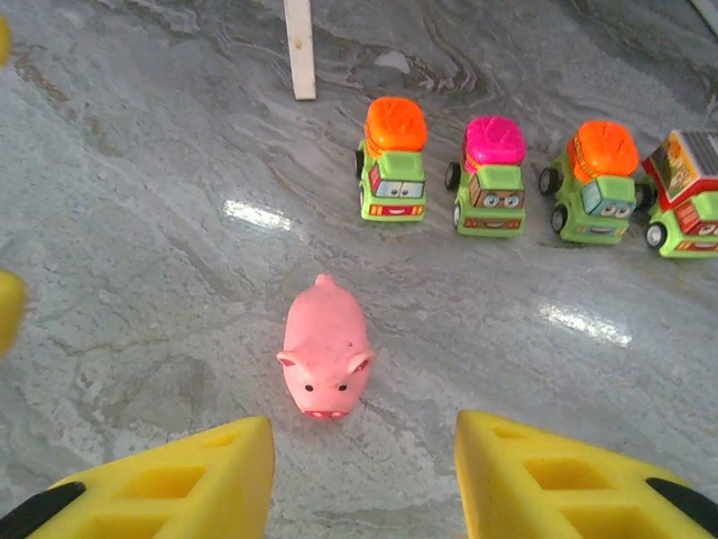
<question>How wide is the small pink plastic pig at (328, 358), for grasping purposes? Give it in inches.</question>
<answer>1.3 inches</answer>
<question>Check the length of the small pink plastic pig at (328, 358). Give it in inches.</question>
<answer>1.8 inches</answer>
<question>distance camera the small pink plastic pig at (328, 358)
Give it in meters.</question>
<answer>0.148 meters</answer>
